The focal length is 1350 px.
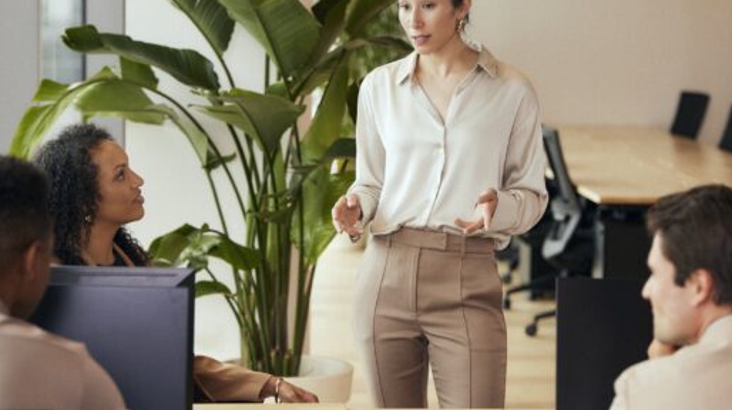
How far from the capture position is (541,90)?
10.2 meters

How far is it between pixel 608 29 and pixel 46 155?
7.75 meters

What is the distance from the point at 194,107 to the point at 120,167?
134cm

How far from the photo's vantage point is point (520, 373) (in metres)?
6.47

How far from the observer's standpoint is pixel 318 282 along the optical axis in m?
9.12

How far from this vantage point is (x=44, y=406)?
1.82 m

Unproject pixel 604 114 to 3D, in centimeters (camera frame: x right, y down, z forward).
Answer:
(181, -69, 1025)

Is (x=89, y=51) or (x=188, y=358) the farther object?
(x=89, y=51)

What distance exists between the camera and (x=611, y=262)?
2.65 m

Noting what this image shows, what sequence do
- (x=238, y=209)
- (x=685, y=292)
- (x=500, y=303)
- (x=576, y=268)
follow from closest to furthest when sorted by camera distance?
(x=685, y=292)
(x=500, y=303)
(x=238, y=209)
(x=576, y=268)

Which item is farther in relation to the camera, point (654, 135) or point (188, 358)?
point (654, 135)

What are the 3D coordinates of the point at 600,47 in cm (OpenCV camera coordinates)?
(178, -119, 1024)

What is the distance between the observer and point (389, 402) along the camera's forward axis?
334cm

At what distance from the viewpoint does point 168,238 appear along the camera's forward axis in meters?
4.35

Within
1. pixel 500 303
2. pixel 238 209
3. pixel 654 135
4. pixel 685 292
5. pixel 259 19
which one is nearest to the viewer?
pixel 685 292

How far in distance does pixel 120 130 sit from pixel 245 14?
110cm

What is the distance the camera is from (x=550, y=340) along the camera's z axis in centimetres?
733

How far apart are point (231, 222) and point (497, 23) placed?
18.5 ft

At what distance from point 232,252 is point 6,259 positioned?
2.41m

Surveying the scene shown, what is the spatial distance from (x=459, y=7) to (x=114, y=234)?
1.00 meters

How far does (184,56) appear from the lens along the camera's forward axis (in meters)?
4.40

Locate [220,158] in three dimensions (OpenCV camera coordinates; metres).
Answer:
(-0.50, -0.16, 4.61)

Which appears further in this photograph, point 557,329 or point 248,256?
point 248,256
